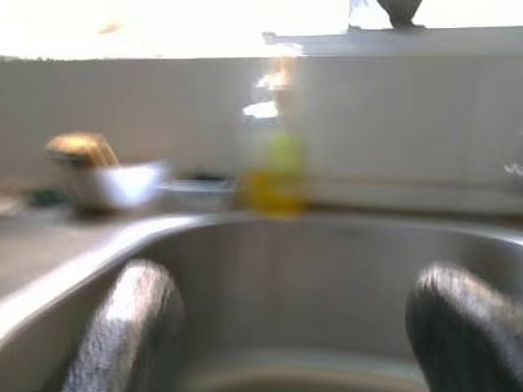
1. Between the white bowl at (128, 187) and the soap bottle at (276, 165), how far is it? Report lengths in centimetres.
17.9 cm
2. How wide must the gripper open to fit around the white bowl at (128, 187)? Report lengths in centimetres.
5.3 cm
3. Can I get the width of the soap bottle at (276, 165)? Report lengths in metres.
0.068 m
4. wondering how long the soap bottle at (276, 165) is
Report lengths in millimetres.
182 mm
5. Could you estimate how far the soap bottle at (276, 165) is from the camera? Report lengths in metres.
0.605 m
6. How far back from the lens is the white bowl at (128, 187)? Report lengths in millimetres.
616 mm
